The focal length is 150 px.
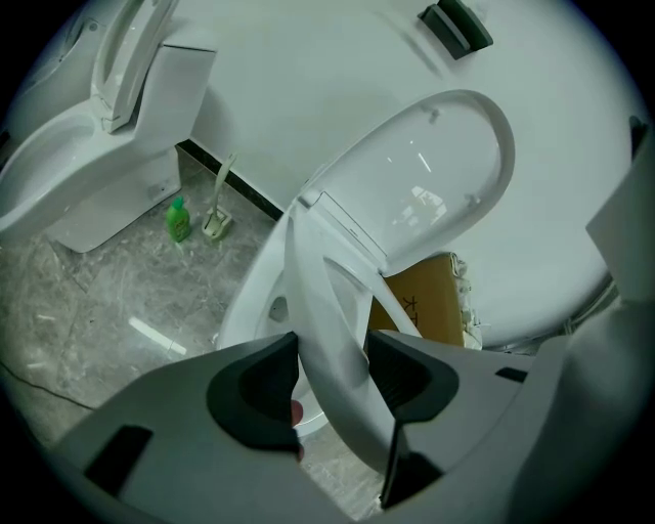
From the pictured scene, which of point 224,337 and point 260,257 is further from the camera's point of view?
point 260,257

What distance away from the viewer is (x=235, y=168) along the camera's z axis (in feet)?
1.985

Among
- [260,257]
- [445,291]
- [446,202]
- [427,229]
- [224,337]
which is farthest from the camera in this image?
[445,291]

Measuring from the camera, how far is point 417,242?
439 mm

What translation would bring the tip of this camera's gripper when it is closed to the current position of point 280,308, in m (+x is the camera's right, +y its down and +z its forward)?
(-0.186, 0.130, 0.441)

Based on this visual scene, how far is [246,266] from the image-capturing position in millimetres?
641

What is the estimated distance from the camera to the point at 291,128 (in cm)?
43.9

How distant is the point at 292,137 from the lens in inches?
18.38

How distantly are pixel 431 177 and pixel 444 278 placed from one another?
0.514 m

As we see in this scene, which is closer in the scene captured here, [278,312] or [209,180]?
[278,312]

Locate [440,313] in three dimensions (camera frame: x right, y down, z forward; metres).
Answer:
(0.468, 0.227, 0.547)

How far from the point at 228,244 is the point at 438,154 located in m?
0.793

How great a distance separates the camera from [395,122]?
23.6cm

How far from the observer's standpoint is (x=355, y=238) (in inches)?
16.57

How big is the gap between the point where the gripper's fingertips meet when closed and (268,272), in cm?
21.8

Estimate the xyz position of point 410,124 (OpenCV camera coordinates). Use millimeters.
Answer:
(169, -279, 236)

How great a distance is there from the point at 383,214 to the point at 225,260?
628 millimetres

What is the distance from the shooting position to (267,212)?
2.562 feet

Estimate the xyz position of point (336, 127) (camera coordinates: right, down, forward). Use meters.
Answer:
(0.024, -0.431, 0.414)

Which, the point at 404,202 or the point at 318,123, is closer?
the point at 404,202

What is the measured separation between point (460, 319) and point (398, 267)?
0.353 m

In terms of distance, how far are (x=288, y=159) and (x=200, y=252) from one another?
51.5cm

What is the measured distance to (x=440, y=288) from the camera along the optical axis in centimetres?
61.1

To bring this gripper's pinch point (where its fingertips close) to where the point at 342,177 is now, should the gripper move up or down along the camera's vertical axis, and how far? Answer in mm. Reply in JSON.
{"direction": "up", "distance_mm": 249}

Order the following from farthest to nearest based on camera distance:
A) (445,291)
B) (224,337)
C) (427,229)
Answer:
1. (445,291)
2. (427,229)
3. (224,337)

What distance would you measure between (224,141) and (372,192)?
2.209 ft

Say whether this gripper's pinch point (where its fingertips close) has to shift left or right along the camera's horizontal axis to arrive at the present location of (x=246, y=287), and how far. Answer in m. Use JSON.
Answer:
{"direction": "left", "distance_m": 0.153}
